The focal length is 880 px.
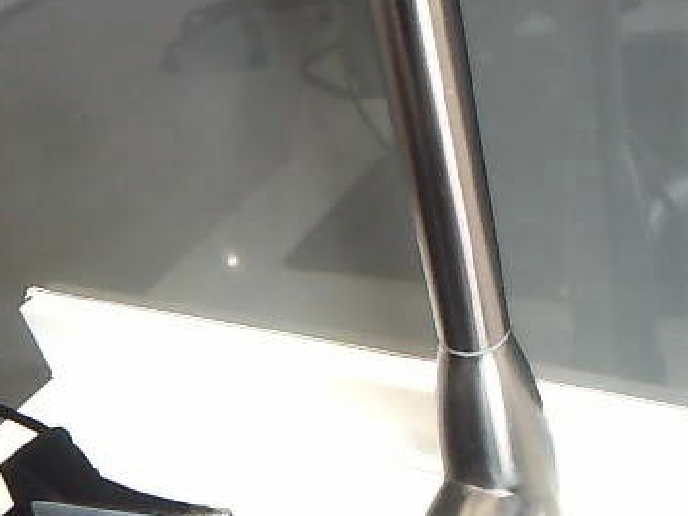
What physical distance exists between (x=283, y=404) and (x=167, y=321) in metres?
0.082

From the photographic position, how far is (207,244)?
1.444 ft

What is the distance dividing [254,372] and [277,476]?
54 mm

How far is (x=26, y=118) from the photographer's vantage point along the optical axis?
1.469 ft

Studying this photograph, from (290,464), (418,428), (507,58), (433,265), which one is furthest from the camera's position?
(290,464)

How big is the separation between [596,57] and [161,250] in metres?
0.255

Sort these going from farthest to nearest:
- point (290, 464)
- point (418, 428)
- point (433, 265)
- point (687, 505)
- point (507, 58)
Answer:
point (290, 464), point (418, 428), point (687, 505), point (507, 58), point (433, 265)

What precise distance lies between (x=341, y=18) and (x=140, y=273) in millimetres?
213

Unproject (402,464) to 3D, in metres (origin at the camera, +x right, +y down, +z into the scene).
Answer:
(0.029, 0.102, 0.436)

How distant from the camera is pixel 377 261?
1.282 ft

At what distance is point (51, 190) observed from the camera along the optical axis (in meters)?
0.474

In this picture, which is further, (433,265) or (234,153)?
(234,153)

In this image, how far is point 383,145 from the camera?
35.1 cm

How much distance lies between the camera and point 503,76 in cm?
30.7

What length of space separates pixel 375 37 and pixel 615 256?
0.147 m

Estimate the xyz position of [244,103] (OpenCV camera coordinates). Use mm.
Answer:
(-41, -65, 373)

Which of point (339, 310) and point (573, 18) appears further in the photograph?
point (339, 310)

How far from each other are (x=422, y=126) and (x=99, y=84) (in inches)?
8.44

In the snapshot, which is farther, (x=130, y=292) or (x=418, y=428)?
(x=130, y=292)

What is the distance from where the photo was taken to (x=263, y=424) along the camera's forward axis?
0.479m

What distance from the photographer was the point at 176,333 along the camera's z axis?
481 millimetres

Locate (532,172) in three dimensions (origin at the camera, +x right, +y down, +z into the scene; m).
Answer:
(0.071, -0.032, 0.325)

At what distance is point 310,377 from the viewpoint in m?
0.433
